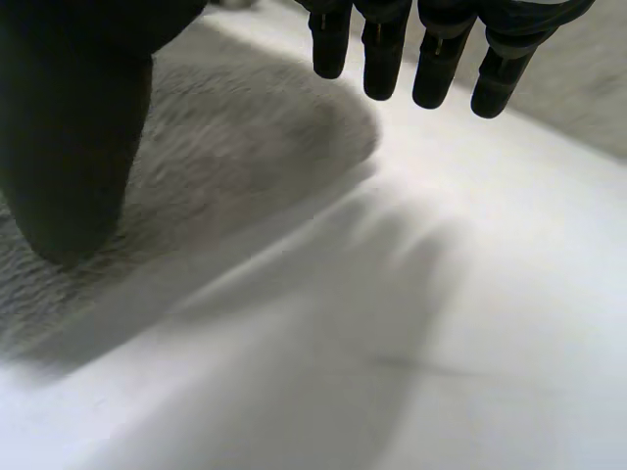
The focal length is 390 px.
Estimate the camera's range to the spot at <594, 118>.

Approx. 0.494 meters

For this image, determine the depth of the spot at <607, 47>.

Approx. 0.460 meters

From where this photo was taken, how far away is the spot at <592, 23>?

Approx. 0.459 meters

